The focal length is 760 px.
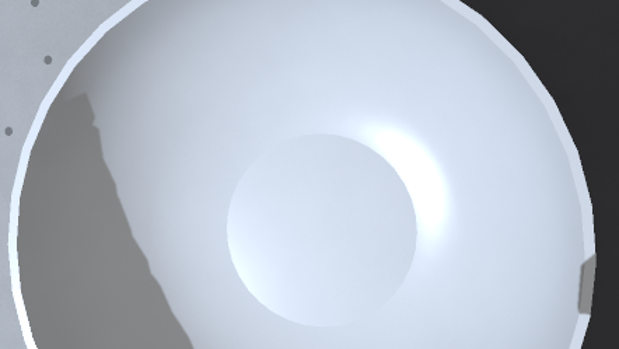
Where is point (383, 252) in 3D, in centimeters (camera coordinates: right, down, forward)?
(2.7, 2.9, 28.0)

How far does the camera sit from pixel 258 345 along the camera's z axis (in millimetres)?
289

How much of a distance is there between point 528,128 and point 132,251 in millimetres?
149

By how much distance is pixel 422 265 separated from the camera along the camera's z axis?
277 mm

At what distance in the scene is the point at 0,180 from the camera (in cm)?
31.6

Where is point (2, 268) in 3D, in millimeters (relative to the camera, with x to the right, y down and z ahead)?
(-126, 38, 317)

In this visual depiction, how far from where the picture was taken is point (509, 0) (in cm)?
27.1

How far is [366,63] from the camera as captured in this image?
26.7 cm

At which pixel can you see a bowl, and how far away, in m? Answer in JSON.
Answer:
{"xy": [300, 208], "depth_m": 0.286}

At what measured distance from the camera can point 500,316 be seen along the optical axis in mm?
254

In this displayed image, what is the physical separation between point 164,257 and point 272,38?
3.62 inches

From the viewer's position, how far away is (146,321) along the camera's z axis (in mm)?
282

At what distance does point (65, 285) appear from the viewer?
0.27 m
